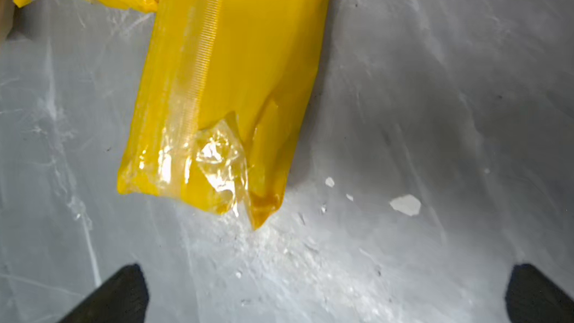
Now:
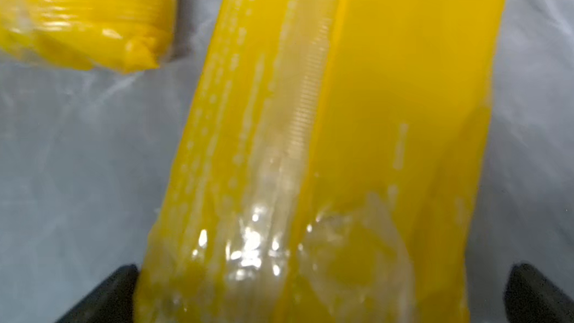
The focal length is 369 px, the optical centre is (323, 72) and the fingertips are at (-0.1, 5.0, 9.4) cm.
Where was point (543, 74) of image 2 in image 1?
[394, 36]
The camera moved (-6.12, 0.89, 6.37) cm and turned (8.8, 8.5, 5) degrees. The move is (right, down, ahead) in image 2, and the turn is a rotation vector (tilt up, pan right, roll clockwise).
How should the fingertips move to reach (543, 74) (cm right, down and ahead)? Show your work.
Match in image 1: (394, 36)
Lens distortion: small
Without the rotation = (394, 36) rotated by (-8.8, -8.5, -5) degrees = (337, 89)
Parallax in x = 337 − 543 = -206 px
Pixels from centre = 337 − 323 = 14 px
Depth = (focal length × move right − pixels from centre × move ahead) ÷ parallax = (369 × (-6.12) − 14 × 6.37) ÷ (-206) = (-2258.28 − 89.18) ÷ (-206) = -2347.46 ÷ (-206) = 11.4 cm
Right of the camera = (x − centre x) × depth ÷ focal length = (543 − 323) × 11.4 ÷ 369 = 6.8 cm
Down from the camera = (y − centre y) × depth ÷ focal length = (74 − 72) × 11.4 ÷ 369 = 0.1 cm
From the fingertips = (right, down, depth) − fingertips = (6.8, 0.1, 11.4) − (-0.1, 5.0, 9.4) = (6.9, -4.9, 2.0) cm
Is that point where the fingertips would close? no
